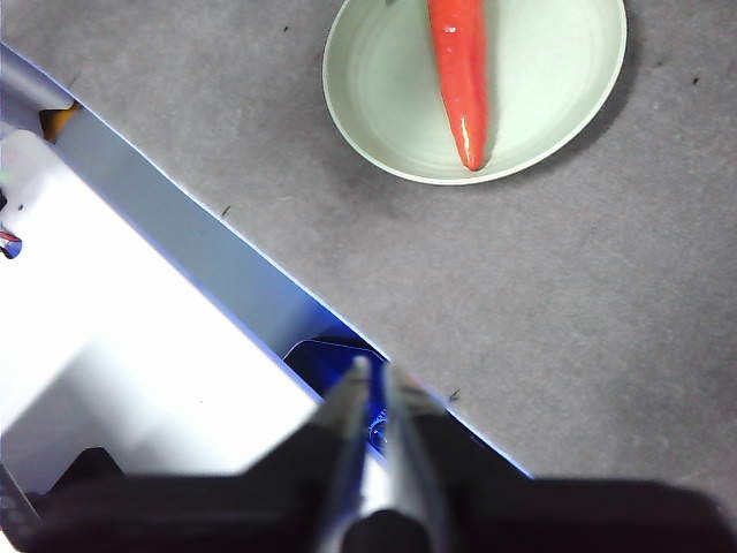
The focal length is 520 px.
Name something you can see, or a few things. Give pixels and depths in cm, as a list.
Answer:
- carrot (461, 75): 33.2 cm
- plate (553, 69): 34.4 cm

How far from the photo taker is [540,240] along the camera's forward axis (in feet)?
1.06

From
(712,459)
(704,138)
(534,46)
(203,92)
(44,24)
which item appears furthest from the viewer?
(44,24)

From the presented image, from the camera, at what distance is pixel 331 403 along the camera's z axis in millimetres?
104

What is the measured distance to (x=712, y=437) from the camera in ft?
0.90

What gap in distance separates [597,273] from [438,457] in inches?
10.17

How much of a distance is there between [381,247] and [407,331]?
6.1 cm

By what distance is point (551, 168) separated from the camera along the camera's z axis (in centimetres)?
33.4

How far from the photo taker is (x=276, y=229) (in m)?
0.38

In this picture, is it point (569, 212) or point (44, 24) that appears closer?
point (569, 212)

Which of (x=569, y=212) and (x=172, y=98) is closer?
(x=569, y=212)

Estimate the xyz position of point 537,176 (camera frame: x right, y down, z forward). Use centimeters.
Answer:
(10.3, -6.3, 33.5)

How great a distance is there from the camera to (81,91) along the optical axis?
465 mm

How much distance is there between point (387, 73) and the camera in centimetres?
38.2

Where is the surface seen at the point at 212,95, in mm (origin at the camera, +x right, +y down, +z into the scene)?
(-134, -146, 423)

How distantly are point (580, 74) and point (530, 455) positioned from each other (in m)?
0.24

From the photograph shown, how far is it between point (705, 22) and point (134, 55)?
1.449ft

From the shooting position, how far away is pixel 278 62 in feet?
1.35
